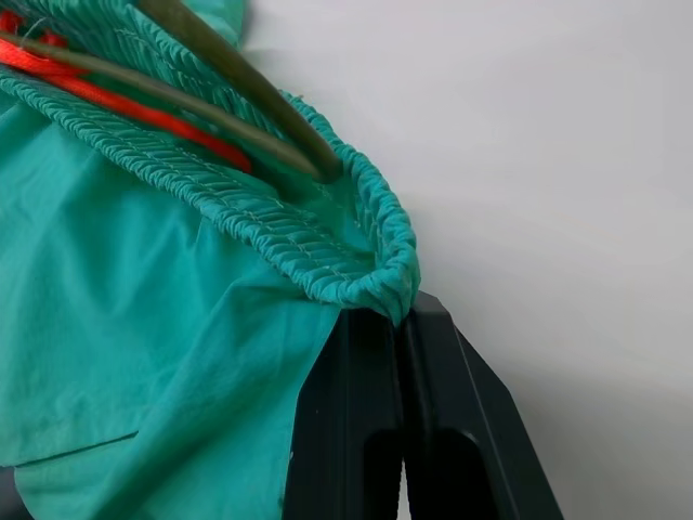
Okay, the spot at column 205, row 454 versus the spot at column 331, row 363: which one's closer to the camera?
spot at column 331, row 363

Which of these two is further from the camera: the elastic near column 368, row 276, the spot at column 204, row 465?
spot at column 204, row 465

Tell me how far into the scene the spot at column 199, row 355 sits, measured from the camera. Answer in inches. Just the number.
3.7

Estimate the distance between the camera and the spot at column 323, row 246. Answer in inches. Just the number.
3.5

